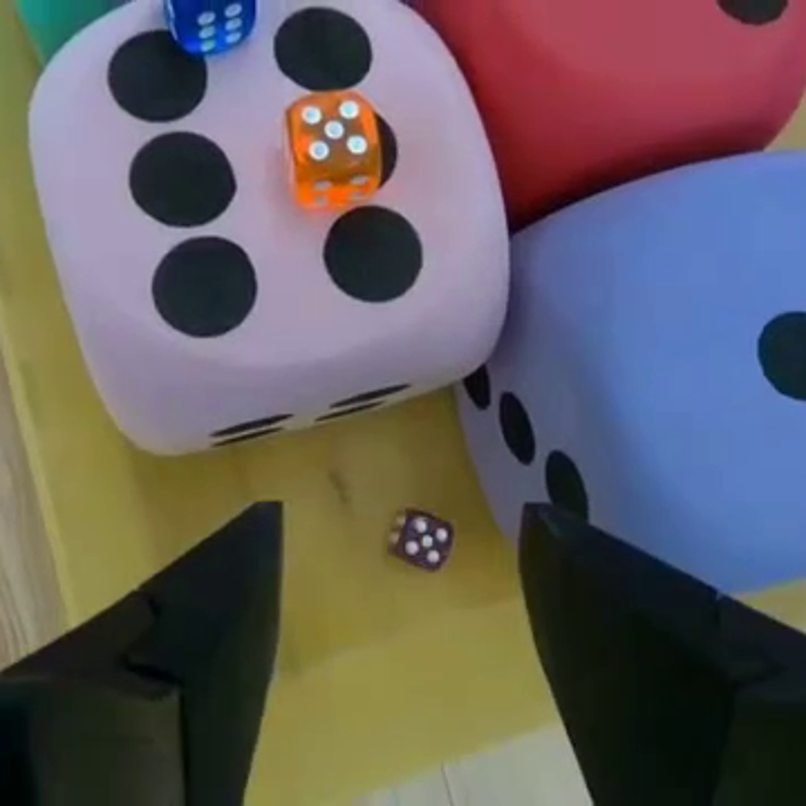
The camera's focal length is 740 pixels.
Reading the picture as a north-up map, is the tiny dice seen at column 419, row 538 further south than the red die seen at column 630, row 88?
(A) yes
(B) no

(A)

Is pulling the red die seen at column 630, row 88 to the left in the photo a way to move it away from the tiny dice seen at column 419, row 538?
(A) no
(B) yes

(A)

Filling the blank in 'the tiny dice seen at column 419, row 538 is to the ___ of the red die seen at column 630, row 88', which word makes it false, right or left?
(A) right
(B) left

(A)

